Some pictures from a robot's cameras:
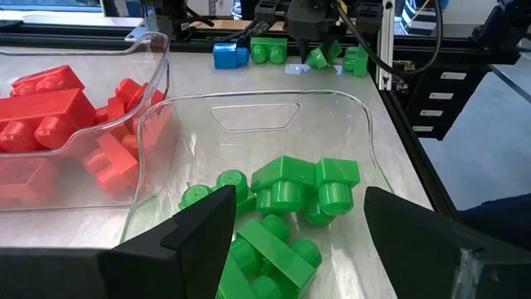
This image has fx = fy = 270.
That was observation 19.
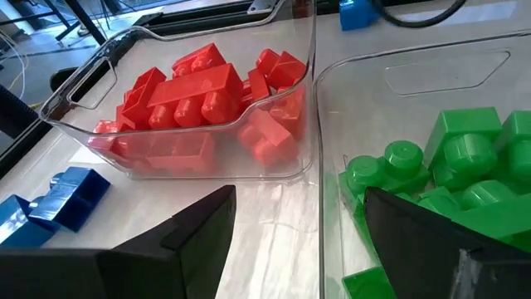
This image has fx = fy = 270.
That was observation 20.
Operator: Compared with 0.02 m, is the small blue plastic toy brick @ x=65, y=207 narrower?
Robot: no
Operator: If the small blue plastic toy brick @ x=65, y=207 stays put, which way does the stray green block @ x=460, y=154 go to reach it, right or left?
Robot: left
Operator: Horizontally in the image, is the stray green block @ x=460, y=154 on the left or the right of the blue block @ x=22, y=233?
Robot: right
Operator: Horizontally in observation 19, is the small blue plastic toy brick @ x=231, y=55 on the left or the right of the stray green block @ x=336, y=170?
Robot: left
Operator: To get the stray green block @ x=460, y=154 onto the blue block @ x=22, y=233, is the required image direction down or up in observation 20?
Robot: down
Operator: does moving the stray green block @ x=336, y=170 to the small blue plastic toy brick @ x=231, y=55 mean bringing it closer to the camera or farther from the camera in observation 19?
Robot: farther
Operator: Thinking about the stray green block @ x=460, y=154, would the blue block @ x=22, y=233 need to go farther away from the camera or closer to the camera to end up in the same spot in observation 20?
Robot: closer
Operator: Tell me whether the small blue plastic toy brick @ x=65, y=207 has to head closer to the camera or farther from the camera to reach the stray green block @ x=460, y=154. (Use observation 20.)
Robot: closer
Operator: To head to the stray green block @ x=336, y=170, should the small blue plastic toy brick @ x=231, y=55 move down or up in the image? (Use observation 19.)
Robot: down
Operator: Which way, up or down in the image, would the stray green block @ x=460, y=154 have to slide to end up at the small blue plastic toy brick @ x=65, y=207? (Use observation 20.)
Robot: down
